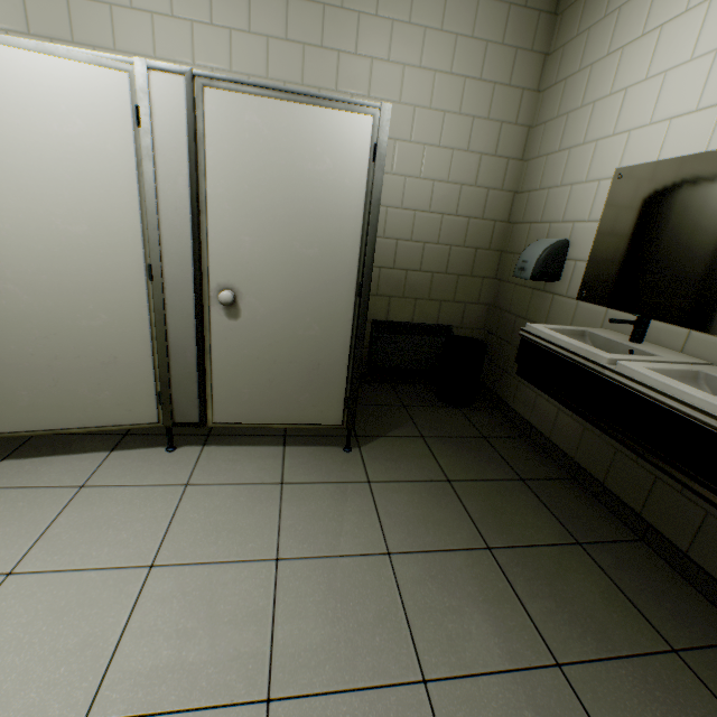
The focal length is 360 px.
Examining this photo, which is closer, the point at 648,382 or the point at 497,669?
the point at 497,669

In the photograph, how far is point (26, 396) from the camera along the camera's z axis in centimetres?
184

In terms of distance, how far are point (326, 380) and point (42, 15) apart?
298 centimetres

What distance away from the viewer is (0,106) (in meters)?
1.46

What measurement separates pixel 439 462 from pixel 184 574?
1.56 metres

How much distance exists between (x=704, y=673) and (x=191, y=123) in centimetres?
302

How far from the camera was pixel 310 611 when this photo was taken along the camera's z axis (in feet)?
4.46

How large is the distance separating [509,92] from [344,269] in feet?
7.47

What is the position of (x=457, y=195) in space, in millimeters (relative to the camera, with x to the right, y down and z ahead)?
(853, -1403, 3086)

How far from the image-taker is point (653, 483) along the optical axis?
73.5 inches

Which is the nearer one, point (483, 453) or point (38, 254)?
point (38, 254)

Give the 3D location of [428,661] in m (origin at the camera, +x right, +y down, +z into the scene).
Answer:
(0.24, 1.05, 1.24)

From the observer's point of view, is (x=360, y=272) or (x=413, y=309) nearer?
(x=360, y=272)

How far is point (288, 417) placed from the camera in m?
2.23

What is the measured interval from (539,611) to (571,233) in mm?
2298

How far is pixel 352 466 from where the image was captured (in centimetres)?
223

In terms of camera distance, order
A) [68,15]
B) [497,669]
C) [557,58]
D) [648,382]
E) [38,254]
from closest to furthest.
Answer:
[497,669], [648,382], [38,254], [68,15], [557,58]

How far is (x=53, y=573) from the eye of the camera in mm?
1394

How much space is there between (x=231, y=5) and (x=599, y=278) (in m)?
3.05

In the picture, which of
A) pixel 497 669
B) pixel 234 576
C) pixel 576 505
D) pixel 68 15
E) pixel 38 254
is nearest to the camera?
pixel 497 669

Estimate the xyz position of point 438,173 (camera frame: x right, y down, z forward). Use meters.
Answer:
(0.67, -1.55, 3.00)

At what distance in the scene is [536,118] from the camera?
9.68 feet

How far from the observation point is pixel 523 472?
7.78ft
